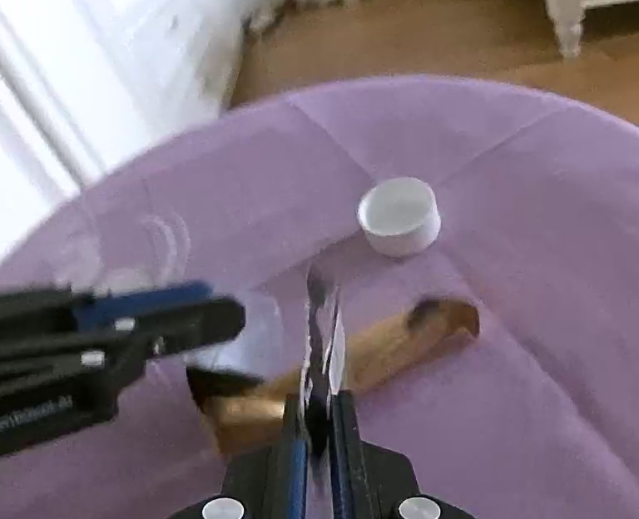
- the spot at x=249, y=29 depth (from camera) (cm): 237.3
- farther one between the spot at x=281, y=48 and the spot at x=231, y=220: spot at x=281, y=48
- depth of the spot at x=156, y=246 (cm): 32.0
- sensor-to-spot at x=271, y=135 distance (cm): 35.5
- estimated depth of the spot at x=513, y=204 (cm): 23.4
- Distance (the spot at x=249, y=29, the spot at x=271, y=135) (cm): 230.2
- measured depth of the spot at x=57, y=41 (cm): 80.1
